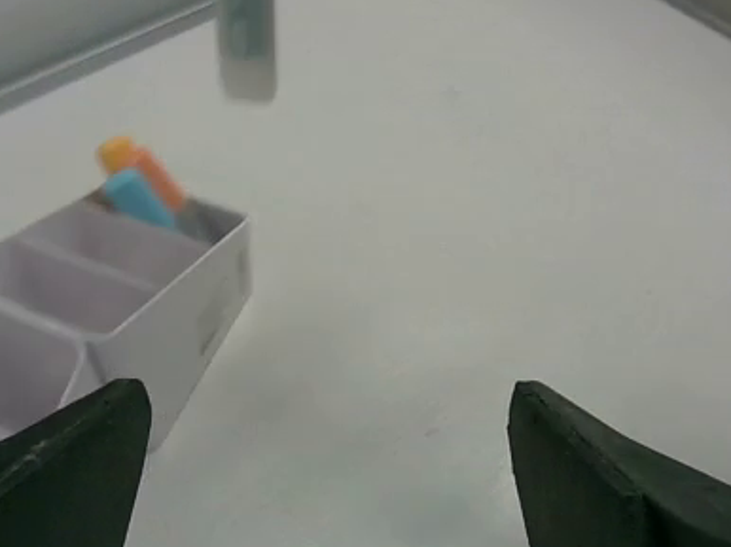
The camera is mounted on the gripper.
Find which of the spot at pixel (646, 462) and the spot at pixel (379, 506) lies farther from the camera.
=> It's the spot at pixel (379, 506).
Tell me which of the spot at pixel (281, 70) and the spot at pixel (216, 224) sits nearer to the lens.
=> Looks like the spot at pixel (216, 224).
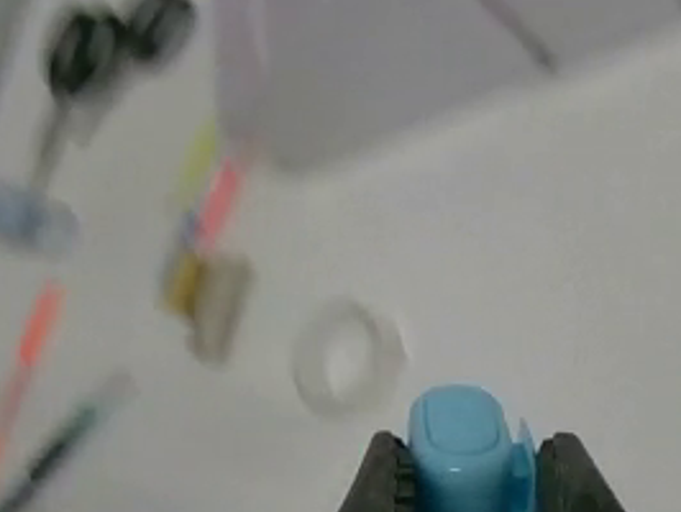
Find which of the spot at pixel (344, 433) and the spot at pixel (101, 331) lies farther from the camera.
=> It's the spot at pixel (101, 331).
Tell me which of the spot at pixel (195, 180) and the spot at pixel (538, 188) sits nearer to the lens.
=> Looks like the spot at pixel (538, 188).
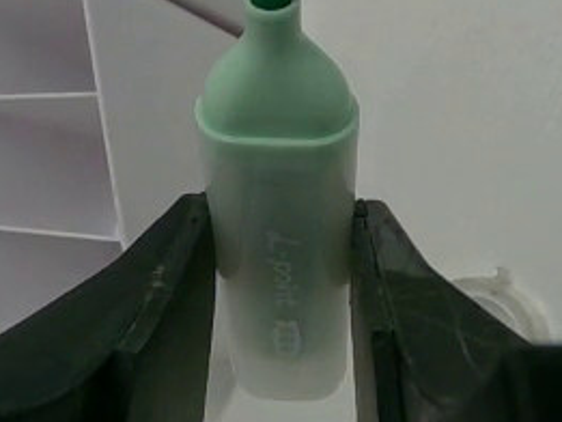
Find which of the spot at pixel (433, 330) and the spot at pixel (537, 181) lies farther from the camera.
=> It's the spot at pixel (537, 181).
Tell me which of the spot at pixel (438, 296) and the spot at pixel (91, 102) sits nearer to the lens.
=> Looks like the spot at pixel (438, 296).
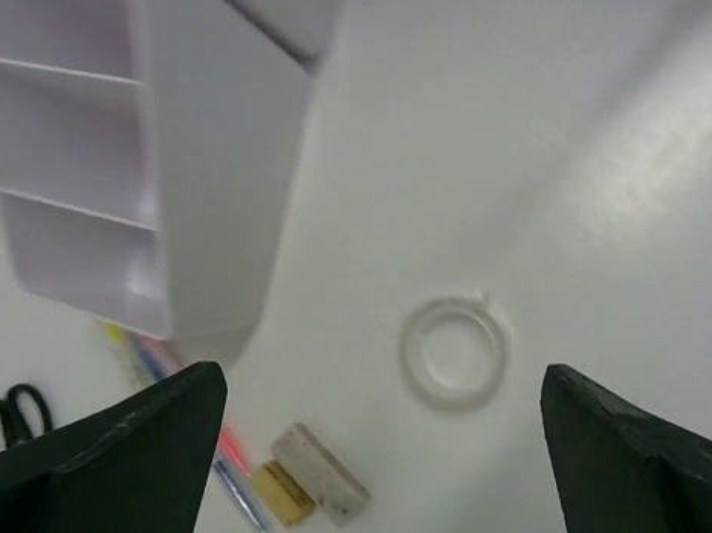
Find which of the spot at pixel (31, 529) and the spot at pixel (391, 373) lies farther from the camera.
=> It's the spot at pixel (391, 373).
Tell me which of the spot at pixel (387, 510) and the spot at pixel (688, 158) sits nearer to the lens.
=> Looks like the spot at pixel (688, 158).
